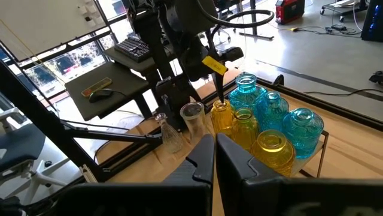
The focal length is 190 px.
Query: Measured only along the gripper's pointing direction, how far away from the fingertips is the yellow tag at (213,63)? Answer in mm. Reply in plain English.
Result: Approximately 247 millimeters.
